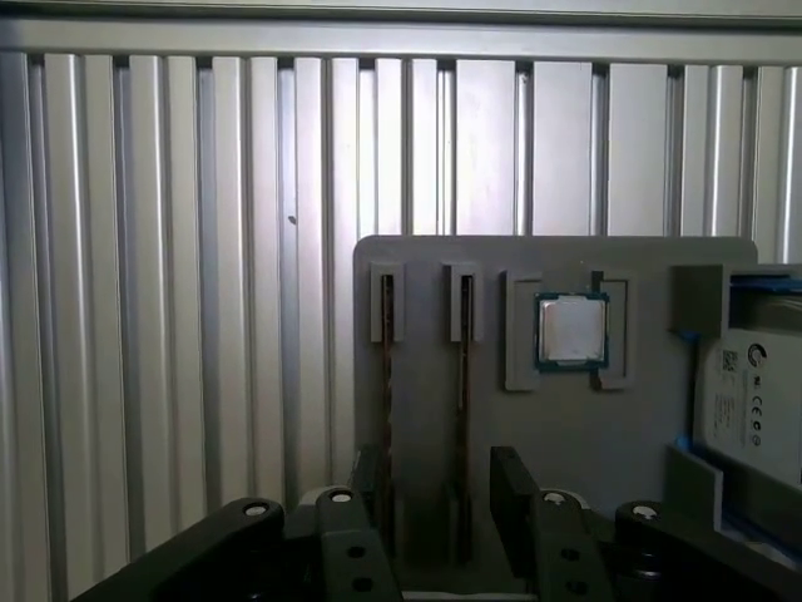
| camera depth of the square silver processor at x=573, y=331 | 23.9 centimeters |
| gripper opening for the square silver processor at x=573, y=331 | 3.3 centimeters |
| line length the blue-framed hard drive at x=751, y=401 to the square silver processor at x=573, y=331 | 7.9 centimeters |
